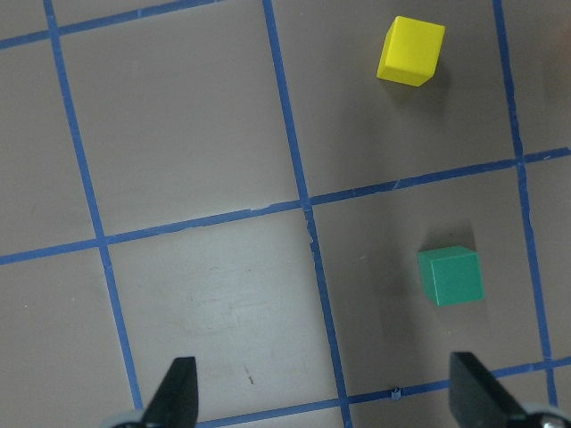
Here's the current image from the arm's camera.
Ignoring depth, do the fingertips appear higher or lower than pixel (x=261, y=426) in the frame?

higher

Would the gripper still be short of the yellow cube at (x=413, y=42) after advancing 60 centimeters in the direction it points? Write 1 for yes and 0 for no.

0

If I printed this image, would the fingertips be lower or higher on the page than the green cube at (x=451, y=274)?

lower

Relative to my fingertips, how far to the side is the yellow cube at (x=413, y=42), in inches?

4.2 inches right

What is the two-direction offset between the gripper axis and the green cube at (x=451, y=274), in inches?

6.0 inches right; 1.3 inches down

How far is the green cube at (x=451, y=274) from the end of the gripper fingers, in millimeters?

305 millimeters

